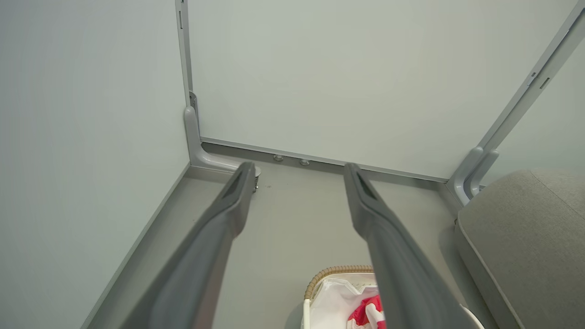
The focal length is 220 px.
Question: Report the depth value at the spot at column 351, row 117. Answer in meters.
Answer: 0.662 m.

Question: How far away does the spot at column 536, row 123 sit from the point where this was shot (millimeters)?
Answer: 654 mm.

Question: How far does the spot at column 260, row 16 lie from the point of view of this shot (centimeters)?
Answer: 50.9 cm.

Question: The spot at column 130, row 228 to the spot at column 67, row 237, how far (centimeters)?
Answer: 12.8 cm.

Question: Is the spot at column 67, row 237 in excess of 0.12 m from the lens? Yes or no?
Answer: Yes.

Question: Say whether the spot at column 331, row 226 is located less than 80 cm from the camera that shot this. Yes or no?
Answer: Yes.

